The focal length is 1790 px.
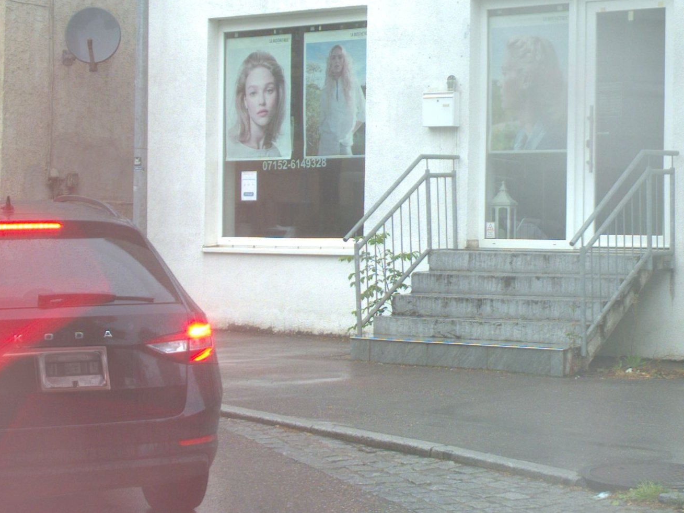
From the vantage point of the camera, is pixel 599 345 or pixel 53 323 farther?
pixel 599 345

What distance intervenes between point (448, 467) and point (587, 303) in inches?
198

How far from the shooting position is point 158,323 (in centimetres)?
750

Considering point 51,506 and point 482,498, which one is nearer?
point 51,506

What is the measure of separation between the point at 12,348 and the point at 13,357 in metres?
0.06

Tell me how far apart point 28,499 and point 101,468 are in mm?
351

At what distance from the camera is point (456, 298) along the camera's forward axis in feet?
50.9

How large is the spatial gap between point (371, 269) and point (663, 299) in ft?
10.5

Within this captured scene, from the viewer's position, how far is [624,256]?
50.0ft

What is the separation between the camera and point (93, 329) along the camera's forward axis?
738 centimetres

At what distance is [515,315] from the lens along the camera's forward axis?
15.0 meters

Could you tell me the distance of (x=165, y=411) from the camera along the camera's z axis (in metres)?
7.33

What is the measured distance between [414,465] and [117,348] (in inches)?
123

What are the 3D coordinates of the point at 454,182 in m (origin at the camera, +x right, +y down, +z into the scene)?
(1.06, -0.70, 16.82)

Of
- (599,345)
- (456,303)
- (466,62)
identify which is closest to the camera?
(599,345)

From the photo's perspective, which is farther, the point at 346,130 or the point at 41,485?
the point at 346,130

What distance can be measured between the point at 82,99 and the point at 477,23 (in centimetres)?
694

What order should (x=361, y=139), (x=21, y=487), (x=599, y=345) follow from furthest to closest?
(x=361, y=139), (x=599, y=345), (x=21, y=487)

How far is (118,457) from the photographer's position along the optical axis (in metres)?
7.33

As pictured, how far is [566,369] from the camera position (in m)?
14.0

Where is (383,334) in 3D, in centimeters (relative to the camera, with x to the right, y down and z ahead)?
(41, 75, 1737)

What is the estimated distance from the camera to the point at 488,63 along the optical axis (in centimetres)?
1670

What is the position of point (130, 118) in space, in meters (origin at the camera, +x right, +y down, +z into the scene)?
(-2.68, -1.74, 22.75)
